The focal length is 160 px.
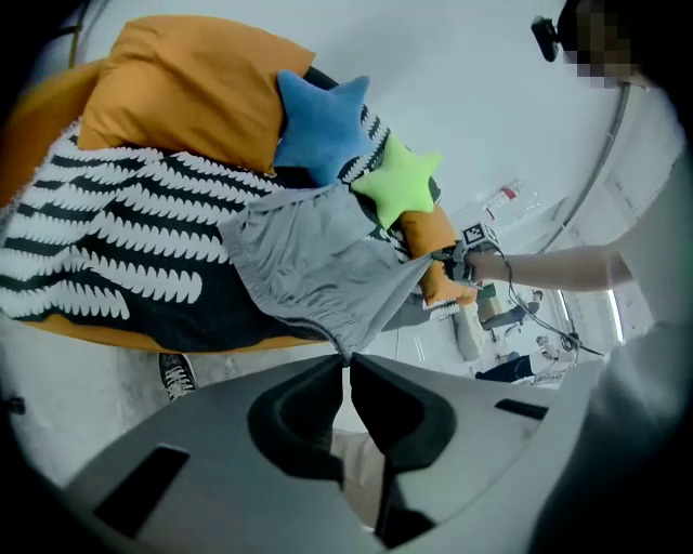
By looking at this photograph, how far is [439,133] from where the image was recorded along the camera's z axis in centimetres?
56.6

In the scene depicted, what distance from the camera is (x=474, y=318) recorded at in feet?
6.919

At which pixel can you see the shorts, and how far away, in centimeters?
[314,265], 35.5 centimeters

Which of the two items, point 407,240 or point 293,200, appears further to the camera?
point 407,240

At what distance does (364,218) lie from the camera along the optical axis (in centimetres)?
57.9

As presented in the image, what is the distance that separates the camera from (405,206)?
60.5 centimetres

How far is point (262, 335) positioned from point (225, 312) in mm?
71

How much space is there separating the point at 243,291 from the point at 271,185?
0.934 feet

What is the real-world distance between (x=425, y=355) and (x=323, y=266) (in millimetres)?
1370

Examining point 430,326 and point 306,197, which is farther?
point 430,326

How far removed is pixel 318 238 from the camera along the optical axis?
0.396 meters

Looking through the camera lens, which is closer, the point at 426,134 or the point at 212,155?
the point at 212,155

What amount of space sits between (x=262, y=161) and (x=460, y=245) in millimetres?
549

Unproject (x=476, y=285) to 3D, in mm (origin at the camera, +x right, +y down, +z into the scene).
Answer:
(336, 30, 348)

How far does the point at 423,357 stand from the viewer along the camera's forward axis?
1.230 meters

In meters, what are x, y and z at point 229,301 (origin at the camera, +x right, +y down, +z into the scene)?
(-0.182, 0.044, 0.221)

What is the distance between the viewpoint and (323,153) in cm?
38.9

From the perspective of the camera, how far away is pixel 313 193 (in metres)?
0.440
